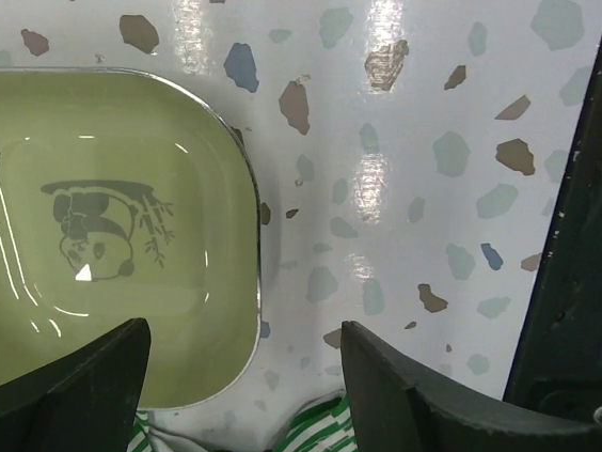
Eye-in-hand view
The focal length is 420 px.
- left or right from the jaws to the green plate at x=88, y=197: Left.
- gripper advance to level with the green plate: 66 mm.
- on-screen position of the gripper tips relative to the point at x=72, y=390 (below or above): Above.
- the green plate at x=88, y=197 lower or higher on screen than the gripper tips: Higher.
